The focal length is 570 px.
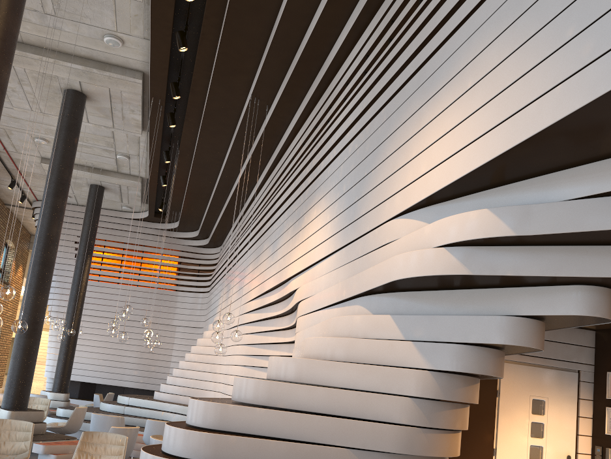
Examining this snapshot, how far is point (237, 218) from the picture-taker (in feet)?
46.0

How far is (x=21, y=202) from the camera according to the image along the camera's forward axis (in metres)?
16.7

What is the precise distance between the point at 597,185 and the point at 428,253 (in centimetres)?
100

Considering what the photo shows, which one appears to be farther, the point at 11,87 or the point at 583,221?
the point at 11,87

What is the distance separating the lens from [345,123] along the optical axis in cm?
591

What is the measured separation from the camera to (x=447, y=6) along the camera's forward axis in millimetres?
4026

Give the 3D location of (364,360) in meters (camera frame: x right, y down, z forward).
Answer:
(0.40, 0.89, 3.87)

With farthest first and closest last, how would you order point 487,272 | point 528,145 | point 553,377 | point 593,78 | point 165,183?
1. point 165,183
2. point 553,377
3. point 487,272
4. point 528,145
5. point 593,78

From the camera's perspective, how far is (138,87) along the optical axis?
9.55 meters

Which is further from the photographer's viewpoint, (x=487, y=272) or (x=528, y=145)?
(x=487, y=272)

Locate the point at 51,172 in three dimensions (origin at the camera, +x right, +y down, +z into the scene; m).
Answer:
(-4.17, -0.92, 9.51)

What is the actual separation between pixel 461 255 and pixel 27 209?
18348 mm

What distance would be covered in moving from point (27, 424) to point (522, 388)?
5.79 meters

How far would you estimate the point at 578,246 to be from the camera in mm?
3092

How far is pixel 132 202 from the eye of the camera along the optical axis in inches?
636

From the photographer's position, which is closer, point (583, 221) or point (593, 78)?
point (593, 78)

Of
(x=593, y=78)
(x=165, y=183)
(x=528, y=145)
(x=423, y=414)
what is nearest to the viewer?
(x=593, y=78)

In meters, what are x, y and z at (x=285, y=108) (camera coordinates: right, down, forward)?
(-0.29, -1.70, 8.35)

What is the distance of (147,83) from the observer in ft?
31.8

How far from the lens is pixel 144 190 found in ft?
50.6

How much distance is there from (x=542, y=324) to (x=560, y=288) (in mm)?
284

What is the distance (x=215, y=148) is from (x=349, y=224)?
6.37 m

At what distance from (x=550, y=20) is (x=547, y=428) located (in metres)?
4.21
